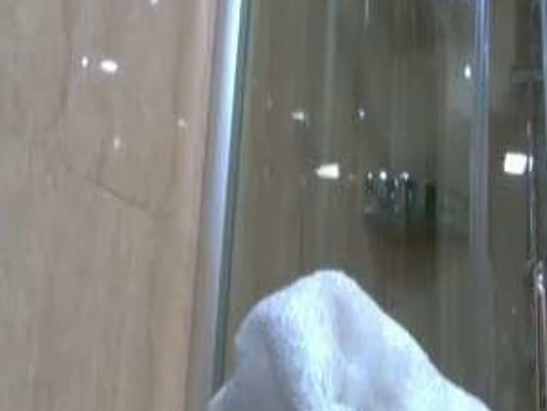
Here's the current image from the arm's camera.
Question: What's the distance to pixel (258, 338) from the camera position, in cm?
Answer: 21 cm

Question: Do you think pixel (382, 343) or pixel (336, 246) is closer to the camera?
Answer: pixel (382, 343)

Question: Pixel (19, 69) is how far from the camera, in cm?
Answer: 65 cm

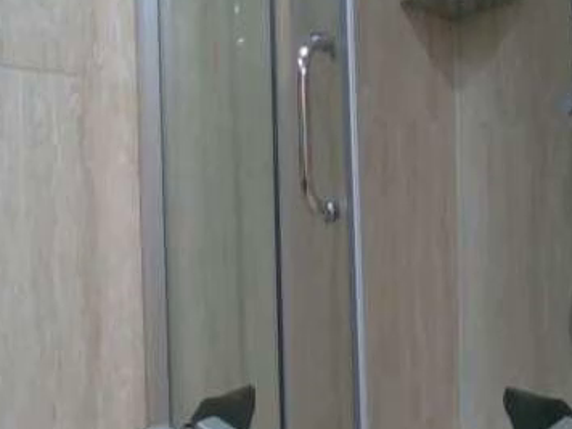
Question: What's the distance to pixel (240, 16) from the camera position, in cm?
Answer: 70 cm

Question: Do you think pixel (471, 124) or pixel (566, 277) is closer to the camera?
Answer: pixel (566, 277)

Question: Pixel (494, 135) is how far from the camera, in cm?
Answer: 132 cm

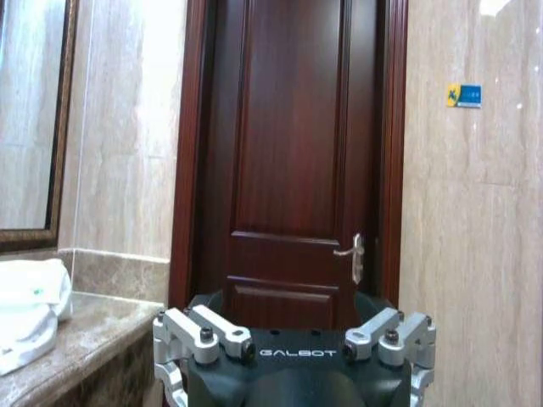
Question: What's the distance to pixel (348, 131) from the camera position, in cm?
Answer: 110 cm

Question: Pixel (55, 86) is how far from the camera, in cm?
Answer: 107 cm

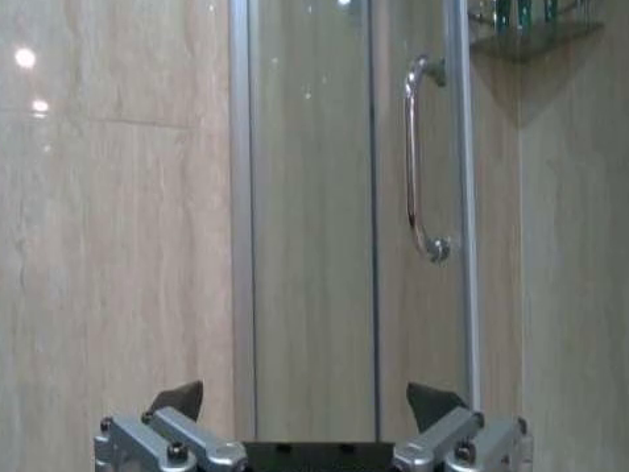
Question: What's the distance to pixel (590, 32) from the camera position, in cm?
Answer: 111 cm

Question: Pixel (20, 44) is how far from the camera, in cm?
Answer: 65 cm

